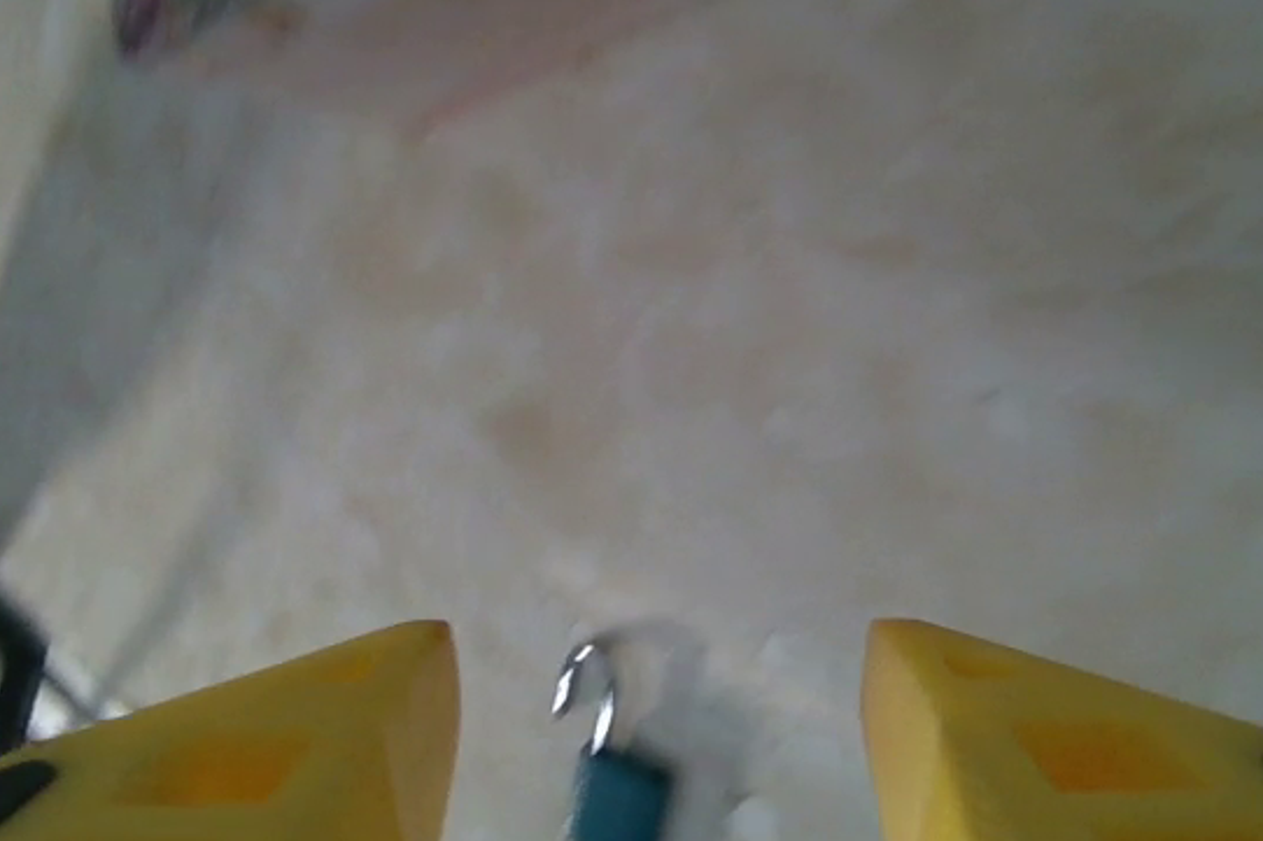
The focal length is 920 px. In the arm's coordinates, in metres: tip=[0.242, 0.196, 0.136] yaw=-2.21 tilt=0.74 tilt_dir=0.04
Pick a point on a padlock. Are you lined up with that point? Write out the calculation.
Padlock: pixel (611, 800)
Where the gripper would land if lowered vertically: (941, 529)
Offset right in the picture ≈ -0.082 m
Offset up in the picture ≈ -0.071 m
Picture right, in the arm's axes = (cos(yaw), sin(yaw)) = (cos(-2.21), sin(-2.21)) = (-0.597, -0.803)
Picture up, in the arm's axes = (-sin(yaw), cos(yaw)) = (0.803, -0.597)
Move = offset right × picture right + offset up × picture up = -0.082 × (-0.597, -0.803) + (-0.071) × (0.803, -0.597) = (-0.008, 0.108) m
New position = tip + move = (0.242, 0.196) + (-0.008, 0.108) = (0.234, 0.304) m
Distance to move = √((-0.008)² + 0.108²) = 0.108 m
Lined up (within 0.02 m)? 0.108 ≥ 0.02, so no
